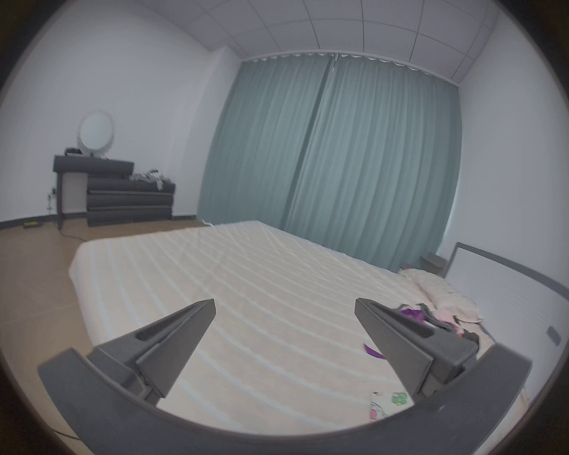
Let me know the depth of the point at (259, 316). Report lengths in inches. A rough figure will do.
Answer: Close to 16 in.
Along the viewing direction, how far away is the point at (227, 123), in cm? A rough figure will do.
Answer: Maybe 201 cm.
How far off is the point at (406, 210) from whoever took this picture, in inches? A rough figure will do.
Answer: The point at (406, 210) sits about 52 in away.
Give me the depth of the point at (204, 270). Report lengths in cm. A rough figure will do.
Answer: 55 cm or so.
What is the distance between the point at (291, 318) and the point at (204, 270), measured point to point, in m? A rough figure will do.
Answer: That's roughly 0.37 m.
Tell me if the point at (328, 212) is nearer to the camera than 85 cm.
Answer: No
